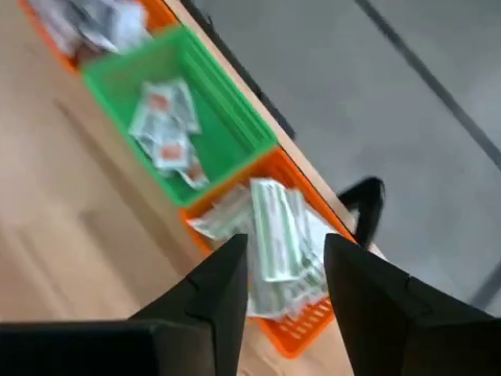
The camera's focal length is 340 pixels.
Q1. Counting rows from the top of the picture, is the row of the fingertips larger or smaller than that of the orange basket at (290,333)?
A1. smaller

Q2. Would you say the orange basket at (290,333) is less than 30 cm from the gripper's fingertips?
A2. yes

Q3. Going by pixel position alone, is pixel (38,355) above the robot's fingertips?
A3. no

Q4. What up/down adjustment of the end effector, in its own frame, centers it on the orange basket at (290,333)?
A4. down by 15.3 cm

